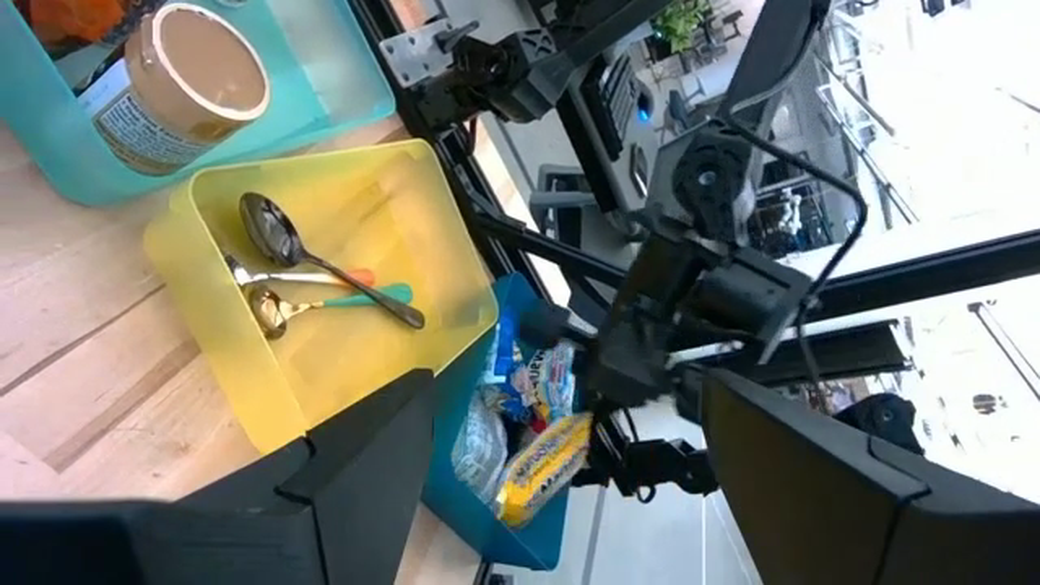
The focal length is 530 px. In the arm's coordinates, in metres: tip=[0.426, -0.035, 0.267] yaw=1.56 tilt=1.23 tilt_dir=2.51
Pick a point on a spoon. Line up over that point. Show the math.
Spoon: pixel (272, 233)
Where the gripper would land: (12, 502)
Offset right in the image ~ 0.062 m
Offset up in the image ~ 0.179 m
Image right, in the arm's axes = (cos(yaw), sin(yaw)) = (cos(1.56), sin(1.56)) = (0.011, 1.000)
Image up, in the arm's axes = (-sin(yaw), cos(yaw)) = (-1.000, 0.011)
Move = offset right * image right + offset up * image up = 0.062 * (0.011, 1.000) + 0.179 * (-1.000, 0.011) = (-0.178, 0.064) m
Target = tip + move = (0.426, -0.035) + (-0.178, 0.064) = (0.248, 0.029) m
Distance to move = sqrt((-0.178)**2 + 0.064**2) = 0.189 m
Lined up before the move (within 0.02 m)? 0.189 >= 0.02, so no
